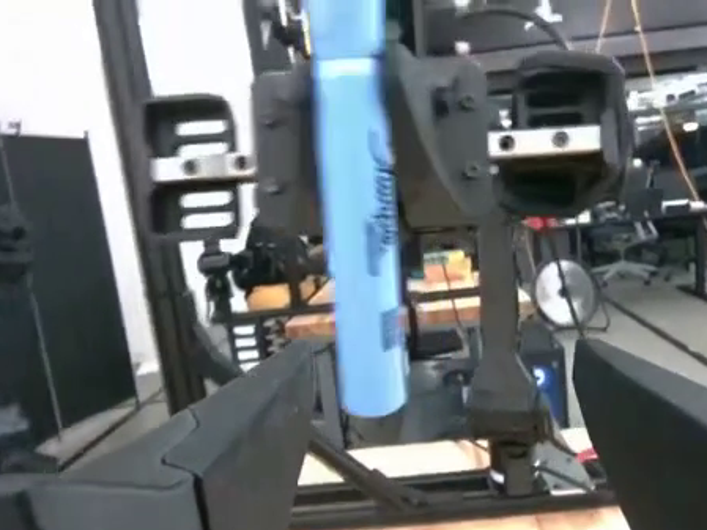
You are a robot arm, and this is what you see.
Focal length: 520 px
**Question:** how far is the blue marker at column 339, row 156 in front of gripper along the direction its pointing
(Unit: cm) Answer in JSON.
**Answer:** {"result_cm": 2.2}

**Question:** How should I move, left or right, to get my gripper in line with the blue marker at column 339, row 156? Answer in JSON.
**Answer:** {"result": "left"}

